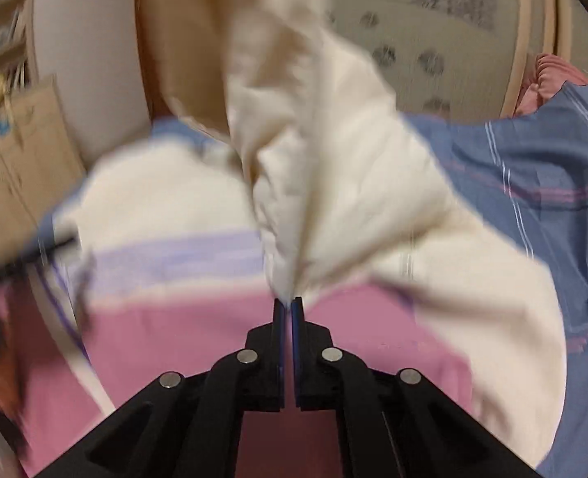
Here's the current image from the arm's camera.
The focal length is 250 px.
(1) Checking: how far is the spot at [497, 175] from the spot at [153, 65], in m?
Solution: 2.14 meters.
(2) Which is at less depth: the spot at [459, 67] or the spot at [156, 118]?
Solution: The spot at [459, 67].
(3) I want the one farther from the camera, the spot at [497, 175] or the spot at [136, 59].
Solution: The spot at [136, 59].
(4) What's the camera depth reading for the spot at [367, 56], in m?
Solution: 0.68 meters.
